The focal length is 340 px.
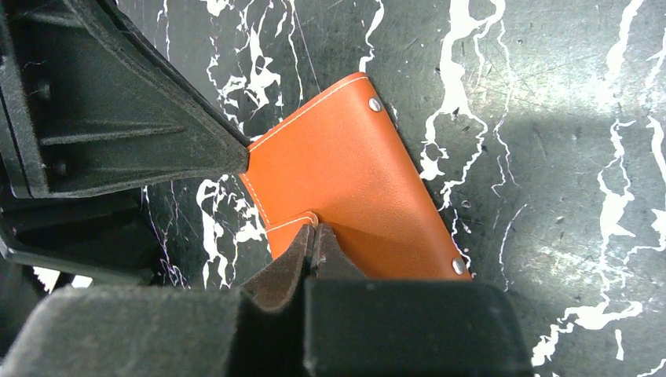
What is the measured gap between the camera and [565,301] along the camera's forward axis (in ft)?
0.42

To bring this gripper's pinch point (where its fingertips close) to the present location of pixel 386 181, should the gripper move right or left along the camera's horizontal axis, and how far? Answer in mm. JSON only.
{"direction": "right", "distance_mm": 29}

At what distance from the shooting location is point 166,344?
30 millimetres

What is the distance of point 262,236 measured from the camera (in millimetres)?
192

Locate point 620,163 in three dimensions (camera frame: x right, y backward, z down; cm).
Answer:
(9.8, -11.4, -1.0)

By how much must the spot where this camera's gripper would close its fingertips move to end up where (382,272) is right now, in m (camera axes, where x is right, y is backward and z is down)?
(0.029, 0.006, 0.016)

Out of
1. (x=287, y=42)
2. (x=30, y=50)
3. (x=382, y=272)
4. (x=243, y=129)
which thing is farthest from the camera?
(x=243, y=129)

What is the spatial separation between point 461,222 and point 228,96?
0.14m

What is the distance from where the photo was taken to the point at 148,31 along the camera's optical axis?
21.1 cm

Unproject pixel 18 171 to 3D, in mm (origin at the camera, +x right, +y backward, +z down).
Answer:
(-106, -113, -7)

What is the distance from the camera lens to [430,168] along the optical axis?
144mm

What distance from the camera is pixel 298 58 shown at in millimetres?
165

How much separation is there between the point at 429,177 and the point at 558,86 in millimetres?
56

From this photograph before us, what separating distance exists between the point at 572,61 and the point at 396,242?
90 millimetres

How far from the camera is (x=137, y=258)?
0.697 ft

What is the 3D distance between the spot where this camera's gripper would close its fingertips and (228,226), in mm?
77

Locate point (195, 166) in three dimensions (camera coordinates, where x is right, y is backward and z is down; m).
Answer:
(-0.062, -0.154, -0.012)

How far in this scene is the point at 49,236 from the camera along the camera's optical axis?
0.603 ft

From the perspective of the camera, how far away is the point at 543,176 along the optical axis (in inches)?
4.94

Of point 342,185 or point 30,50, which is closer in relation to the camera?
point 30,50

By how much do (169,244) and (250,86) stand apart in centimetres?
12.6

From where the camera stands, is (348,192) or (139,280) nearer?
(348,192)

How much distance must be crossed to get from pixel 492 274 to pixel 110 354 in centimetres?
13.9

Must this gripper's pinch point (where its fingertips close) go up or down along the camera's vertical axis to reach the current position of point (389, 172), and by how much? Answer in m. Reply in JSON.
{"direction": "up", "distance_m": 0.025}

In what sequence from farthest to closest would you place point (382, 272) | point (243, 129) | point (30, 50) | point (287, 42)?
1. point (243, 129)
2. point (287, 42)
3. point (382, 272)
4. point (30, 50)

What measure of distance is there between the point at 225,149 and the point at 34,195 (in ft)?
0.23

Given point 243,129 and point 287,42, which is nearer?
point 287,42
